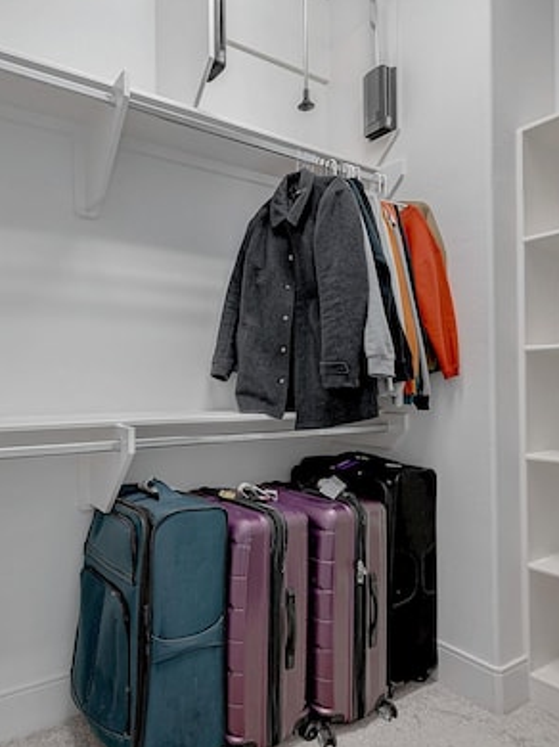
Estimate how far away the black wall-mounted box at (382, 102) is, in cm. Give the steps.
Opposite edges: (380, 64), (380, 138)
True size ≈ 28.9 cm
Apparent size = 138 − 64 = 74 px
Focal length ≈ 520 px
Depth = focal length × true size ÷ apparent size = 520 × 28.9 ÷ 74 = 203.1 cm
